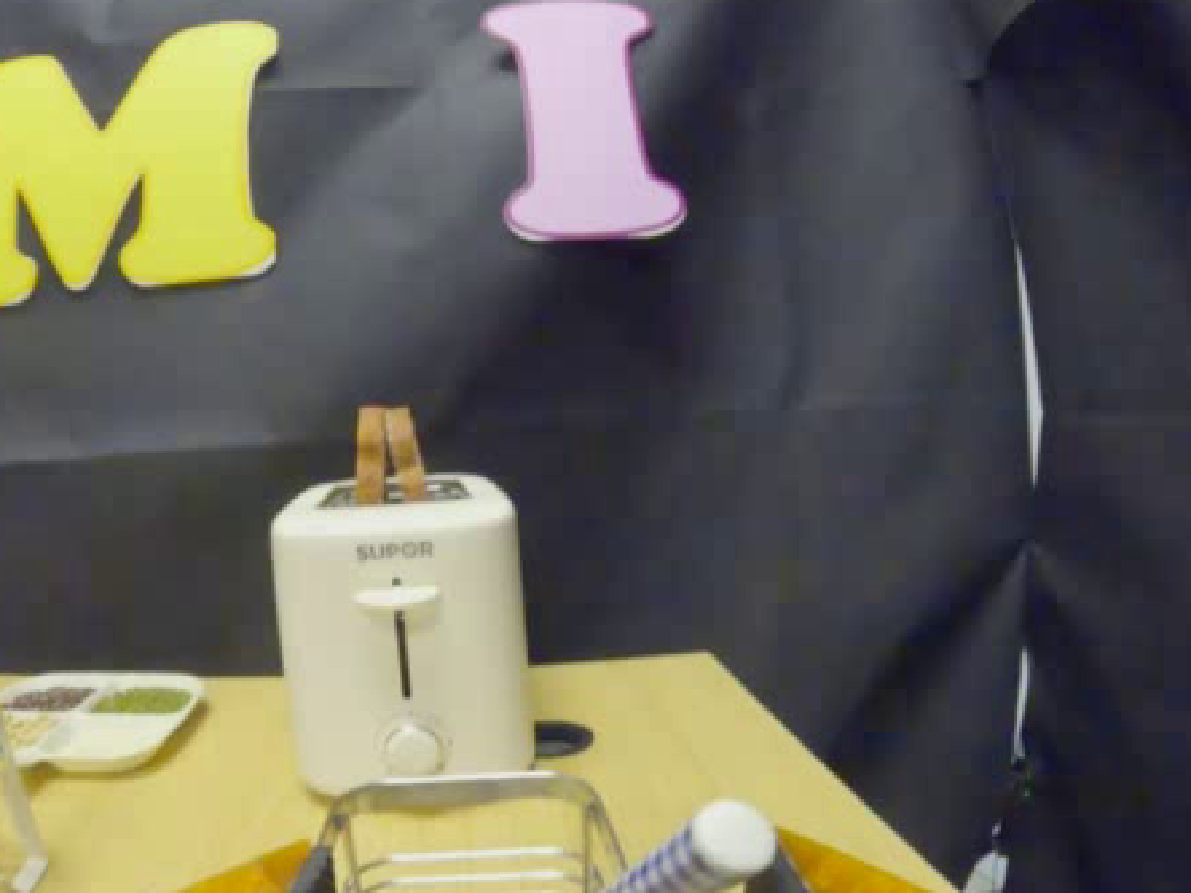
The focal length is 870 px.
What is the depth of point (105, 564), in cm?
68.2
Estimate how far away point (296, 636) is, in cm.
37.6
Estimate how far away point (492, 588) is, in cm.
40.2
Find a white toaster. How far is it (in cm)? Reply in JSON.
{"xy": [395, 572], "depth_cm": 37.5}
